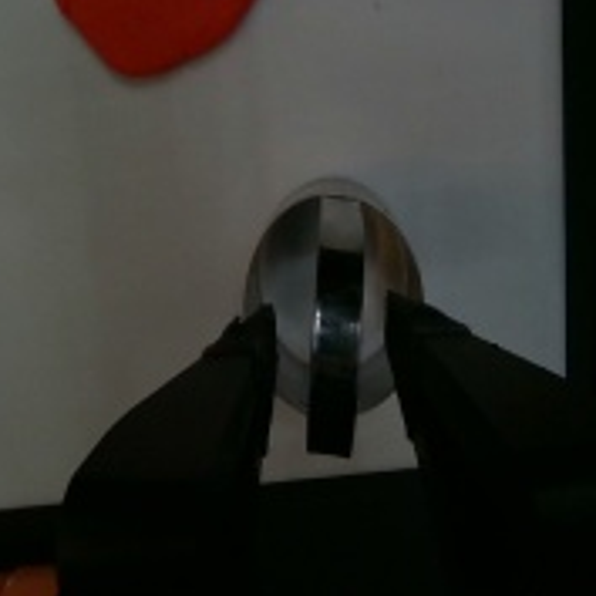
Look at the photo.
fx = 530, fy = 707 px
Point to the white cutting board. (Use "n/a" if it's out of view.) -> 75,274
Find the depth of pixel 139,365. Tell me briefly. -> 20.5 cm or so.
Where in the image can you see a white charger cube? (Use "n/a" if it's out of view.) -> n/a
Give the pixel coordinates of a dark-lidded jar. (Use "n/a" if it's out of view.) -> n/a
